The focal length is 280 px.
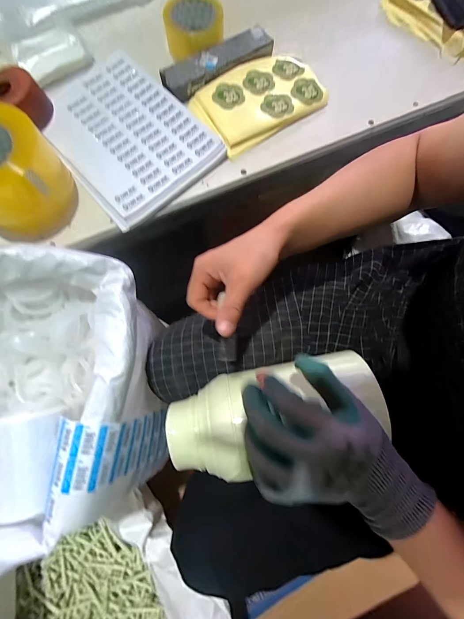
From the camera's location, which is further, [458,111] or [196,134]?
[458,111]

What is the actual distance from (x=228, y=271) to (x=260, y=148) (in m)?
0.28

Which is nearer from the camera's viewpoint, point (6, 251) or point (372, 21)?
point (6, 251)

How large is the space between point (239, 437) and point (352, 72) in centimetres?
63.5

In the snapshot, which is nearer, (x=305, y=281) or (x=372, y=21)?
(x=305, y=281)

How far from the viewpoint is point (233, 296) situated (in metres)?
0.29

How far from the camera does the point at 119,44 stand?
0.56 m

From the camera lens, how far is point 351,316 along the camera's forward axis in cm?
39.9

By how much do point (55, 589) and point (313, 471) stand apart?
0.84 metres

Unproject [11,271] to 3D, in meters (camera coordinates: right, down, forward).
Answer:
(-0.281, -0.049, 0.355)

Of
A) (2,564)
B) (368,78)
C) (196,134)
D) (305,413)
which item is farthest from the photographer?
(368,78)

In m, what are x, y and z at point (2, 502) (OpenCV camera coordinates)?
(-0.266, 0.225, 0.323)

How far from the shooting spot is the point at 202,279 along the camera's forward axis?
314mm

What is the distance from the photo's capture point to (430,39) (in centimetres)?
51.4

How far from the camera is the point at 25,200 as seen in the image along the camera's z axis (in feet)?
1.28

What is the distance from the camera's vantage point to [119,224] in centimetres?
42.0

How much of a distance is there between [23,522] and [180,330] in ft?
0.94

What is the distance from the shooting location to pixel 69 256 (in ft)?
1.20

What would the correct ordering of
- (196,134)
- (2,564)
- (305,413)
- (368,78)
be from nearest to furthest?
(305,413), (2,564), (196,134), (368,78)

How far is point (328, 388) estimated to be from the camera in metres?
0.27

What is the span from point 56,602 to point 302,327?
2.880ft

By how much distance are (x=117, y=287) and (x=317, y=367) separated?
26.3 centimetres

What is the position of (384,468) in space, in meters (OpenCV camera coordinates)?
(0.130, 0.135, 0.237)
